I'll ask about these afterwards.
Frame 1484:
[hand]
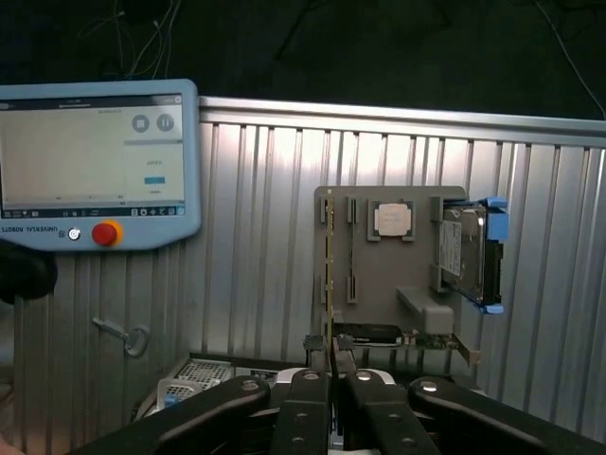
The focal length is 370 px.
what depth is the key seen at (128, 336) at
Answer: 55.5cm
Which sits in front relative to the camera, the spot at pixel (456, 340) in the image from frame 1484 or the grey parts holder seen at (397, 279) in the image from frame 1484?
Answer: The spot at pixel (456, 340) in the image from frame 1484
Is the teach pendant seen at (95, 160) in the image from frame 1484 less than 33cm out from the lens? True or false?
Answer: False
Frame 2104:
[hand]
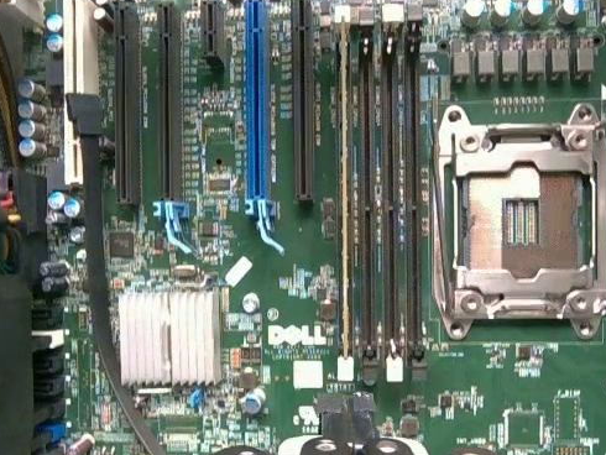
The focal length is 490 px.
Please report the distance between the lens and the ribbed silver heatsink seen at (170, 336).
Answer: 22.0cm
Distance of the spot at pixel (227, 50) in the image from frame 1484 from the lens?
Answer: 133.8cm
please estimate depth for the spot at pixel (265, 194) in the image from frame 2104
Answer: 21.9cm
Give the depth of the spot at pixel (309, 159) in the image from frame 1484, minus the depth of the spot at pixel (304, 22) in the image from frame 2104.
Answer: 31.0cm
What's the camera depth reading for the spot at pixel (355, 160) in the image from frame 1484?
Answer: 52.8cm
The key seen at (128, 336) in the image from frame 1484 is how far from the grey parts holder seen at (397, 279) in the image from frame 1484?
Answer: 40.6cm
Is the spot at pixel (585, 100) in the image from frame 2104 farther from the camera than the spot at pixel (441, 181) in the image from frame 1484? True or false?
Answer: False
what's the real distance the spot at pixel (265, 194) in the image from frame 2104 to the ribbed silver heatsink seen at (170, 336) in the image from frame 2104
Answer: 7.8cm
